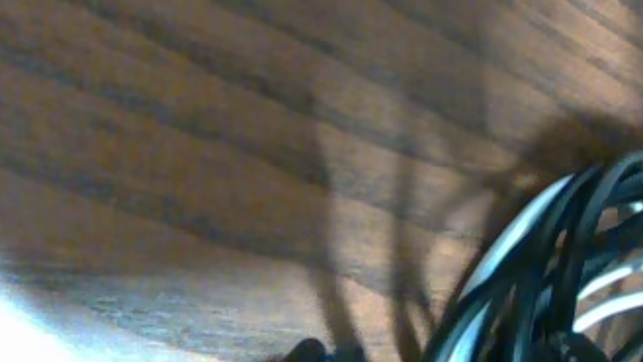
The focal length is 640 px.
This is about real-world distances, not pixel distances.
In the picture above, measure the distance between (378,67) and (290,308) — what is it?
0.045 meters

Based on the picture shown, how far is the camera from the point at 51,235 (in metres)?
0.098

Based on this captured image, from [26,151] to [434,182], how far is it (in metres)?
0.067

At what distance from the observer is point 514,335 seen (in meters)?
0.122

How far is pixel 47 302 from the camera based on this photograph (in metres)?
0.101

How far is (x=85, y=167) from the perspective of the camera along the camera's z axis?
0.097 meters

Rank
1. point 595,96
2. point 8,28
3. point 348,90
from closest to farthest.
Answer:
point 8,28 < point 348,90 < point 595,96

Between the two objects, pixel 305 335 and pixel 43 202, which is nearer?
pixel 43 202

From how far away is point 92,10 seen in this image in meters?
0.091

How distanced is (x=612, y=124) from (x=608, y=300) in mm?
41

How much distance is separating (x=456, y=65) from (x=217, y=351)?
0.065 meters

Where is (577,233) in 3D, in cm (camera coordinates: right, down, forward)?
(5.2, 1.1, 12.2)

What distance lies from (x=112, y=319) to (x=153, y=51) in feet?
0.137

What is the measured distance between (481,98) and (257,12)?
0.047 m

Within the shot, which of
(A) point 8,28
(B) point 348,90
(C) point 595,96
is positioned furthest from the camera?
(C) point 595,96

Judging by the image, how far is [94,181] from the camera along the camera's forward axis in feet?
0.322

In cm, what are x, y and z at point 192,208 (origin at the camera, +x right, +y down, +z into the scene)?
(-1.9, 0.4, 10.5)

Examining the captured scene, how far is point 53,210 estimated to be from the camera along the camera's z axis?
0.097 m

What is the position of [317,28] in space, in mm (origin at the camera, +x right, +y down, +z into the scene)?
(0, -25, 103)

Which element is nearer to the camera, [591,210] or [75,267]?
[75,267]

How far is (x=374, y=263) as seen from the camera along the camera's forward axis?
0.121m

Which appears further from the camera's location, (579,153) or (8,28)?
(579,153)

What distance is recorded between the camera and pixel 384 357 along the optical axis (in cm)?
13.0
